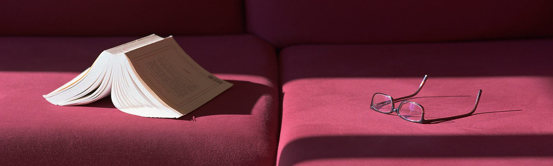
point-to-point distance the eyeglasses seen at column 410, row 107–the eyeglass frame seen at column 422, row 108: 1.3 inches
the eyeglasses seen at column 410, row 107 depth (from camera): 43.5 inches
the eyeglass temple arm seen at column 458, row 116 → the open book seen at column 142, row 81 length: 21.6 inches
